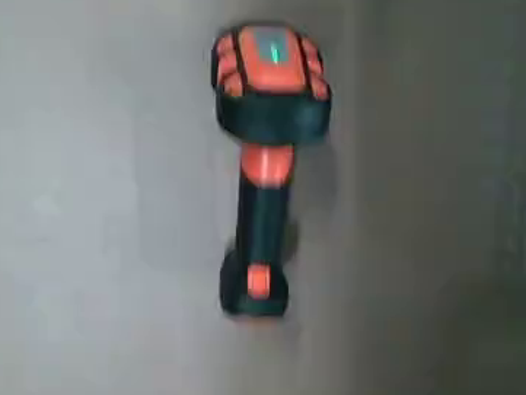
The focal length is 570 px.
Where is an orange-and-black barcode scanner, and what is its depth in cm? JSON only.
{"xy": [267, 66], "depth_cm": 34.3}
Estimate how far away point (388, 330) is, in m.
0.476
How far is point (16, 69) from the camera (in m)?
0.404
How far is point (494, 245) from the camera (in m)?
0.447
